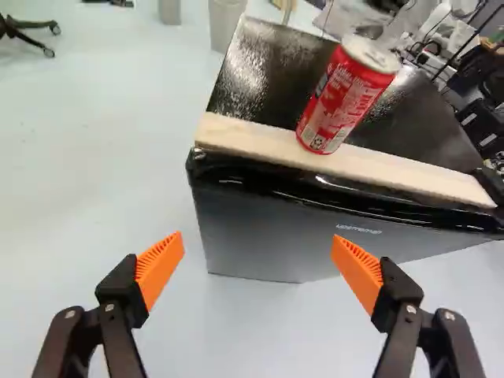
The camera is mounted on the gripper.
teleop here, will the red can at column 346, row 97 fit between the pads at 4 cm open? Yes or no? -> no
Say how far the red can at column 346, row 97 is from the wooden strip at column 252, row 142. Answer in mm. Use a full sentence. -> The actual distance between the red can at column 346, row 97 and the wooden strip at column 252, row 142 is close to 110 mm.
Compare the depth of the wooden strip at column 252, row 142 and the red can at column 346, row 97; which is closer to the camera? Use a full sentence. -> Measured from the camera, the closer of the wooden strip at column 252, row 142 and the red can at column 346, row 97 is the red can.
